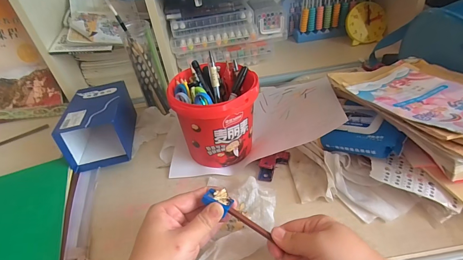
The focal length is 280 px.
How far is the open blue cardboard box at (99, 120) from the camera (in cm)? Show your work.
Edge pixels: (93, 86), (93, 169)
Physical size ~ 14.6 cm
Apparent size = 169 - 86 = 83 px
Distance from the camera = focal length * physical size / apparent size = 280 * 14.6 / 83 = 49.3 cm
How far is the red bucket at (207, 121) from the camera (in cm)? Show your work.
Edge pixels: (216, 62), (216, 167)
Physical size ~ 16.7 cm
Apparent size = 167 - 62 = 105 px
Distance from the camera = focal length * physical size / apparent size = 280 * 16.7 / 105 = 44.5 cm
